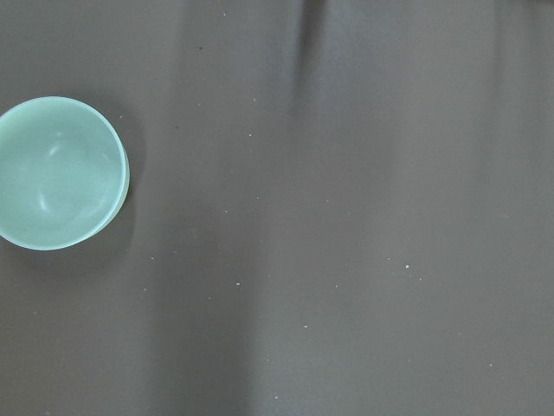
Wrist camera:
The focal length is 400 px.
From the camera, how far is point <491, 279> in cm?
39.1cm.
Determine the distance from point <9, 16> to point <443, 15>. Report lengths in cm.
45.8cm.
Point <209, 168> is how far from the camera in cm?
40.5cm.
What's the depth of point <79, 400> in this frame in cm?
38.5cm.
